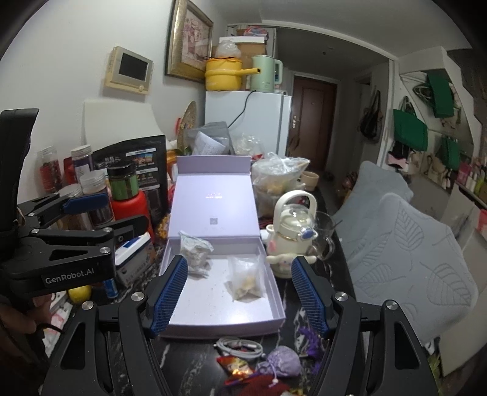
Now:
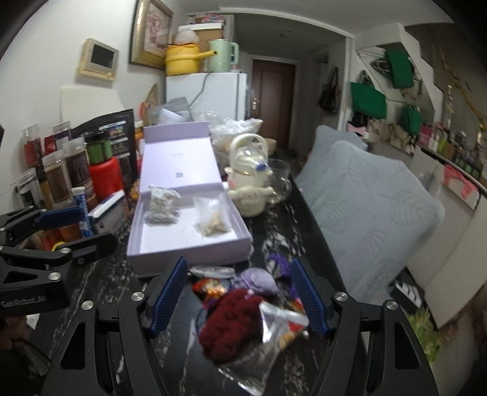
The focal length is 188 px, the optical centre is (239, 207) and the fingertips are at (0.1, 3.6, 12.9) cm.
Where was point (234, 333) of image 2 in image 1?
out of view
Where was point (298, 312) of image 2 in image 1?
out of view
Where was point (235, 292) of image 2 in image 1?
[260, 378]
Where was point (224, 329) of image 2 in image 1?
out of view
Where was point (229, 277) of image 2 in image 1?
[256, 357]
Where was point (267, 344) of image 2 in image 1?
out of view
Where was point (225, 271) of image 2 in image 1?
[252, 348]
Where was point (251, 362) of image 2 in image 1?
out of view
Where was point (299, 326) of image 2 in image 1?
out of view
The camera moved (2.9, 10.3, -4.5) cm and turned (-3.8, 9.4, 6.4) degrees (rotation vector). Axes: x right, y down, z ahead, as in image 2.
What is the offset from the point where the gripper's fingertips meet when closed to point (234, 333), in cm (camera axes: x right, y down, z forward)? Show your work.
In image 1: out of view, so can't triangulate
Depth ≈ 18.3 cm
Right of the camera ≈ -0.6 cm
Down from the camera ≈ 14.6 cm
From the fingertips = (right, down, depth) - fingertips = (-0.6, 14.6, 18.3) - (0.1, 3.6, 12.9) = (-0.7, 11.0, 5.4) cm
Between the fingers? no
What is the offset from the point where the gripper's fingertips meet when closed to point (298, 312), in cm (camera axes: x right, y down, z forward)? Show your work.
In image 1: out of view, so can't triangulate
Depth ≈ 20.9 cm
Right of the camera ≈ 7.7 cm
Down from the camera ≈ 13.7 cm
From the fingertips = (right, down, depth) - fingertips = (7.7, 13.7, 20.9) - (0.1, 3.6, 12.9) = (7.6, 10.1, 8.0) cm
Between the fingers? no
